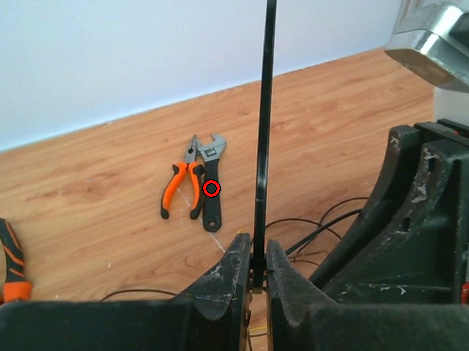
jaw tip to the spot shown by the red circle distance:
33.0 centimeters
